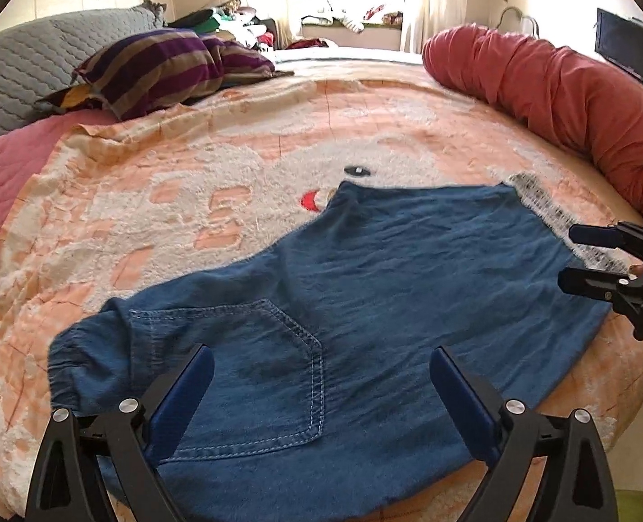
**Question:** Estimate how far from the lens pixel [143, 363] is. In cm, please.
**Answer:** Somewhere near 12.4 cm.

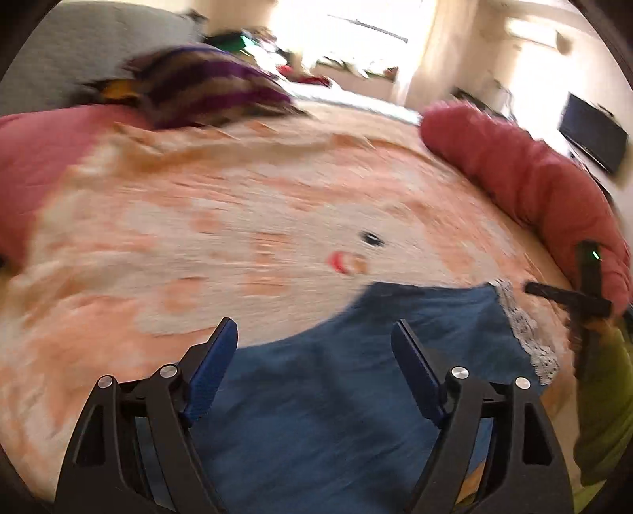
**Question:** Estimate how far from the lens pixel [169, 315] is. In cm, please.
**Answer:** Somewhere near 21.7 cm.

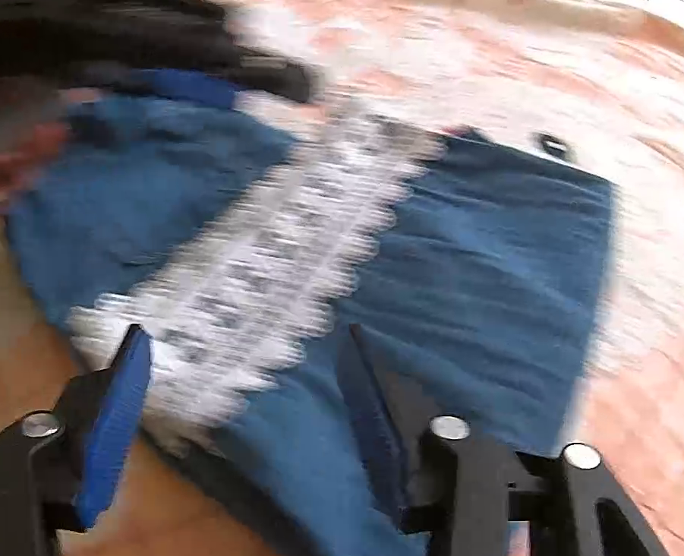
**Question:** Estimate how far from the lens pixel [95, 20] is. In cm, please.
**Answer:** Somewhere near 10.9 cm.

